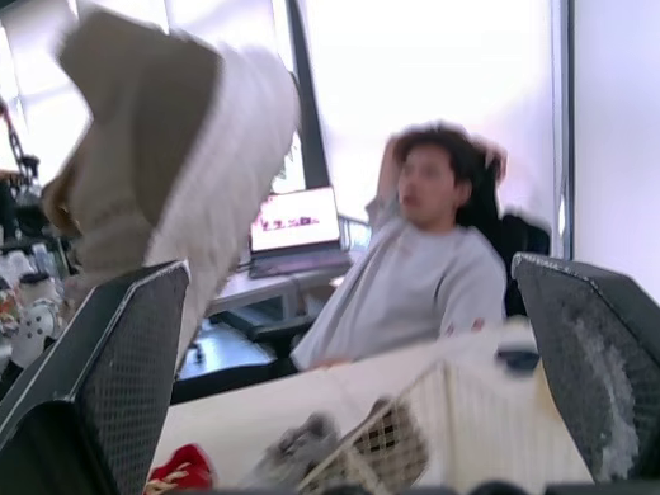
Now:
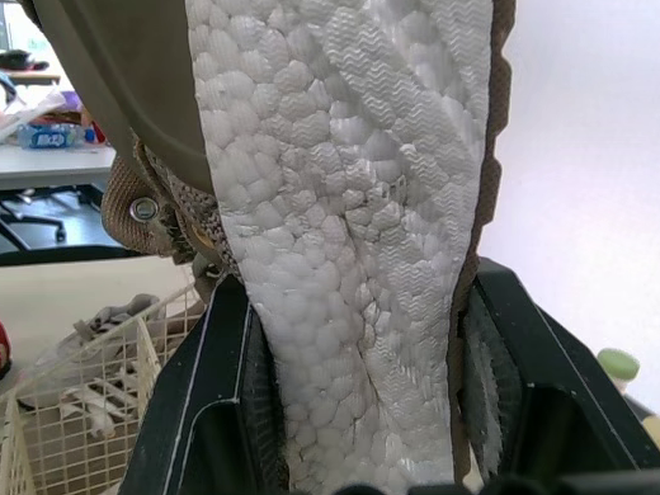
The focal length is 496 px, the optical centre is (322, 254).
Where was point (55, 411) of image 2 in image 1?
out of view
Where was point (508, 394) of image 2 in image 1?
on the gripper
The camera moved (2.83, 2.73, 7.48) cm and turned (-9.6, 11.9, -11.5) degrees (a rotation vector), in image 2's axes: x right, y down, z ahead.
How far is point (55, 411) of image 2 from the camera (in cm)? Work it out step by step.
In image 1: out of view, so can't triangulate
Depth by eye ≈ 40.4 cm
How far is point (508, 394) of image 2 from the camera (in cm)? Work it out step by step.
In image 1: it moves with the camera, so can't triangulate
Depth by eye ≈ 6.5 cm
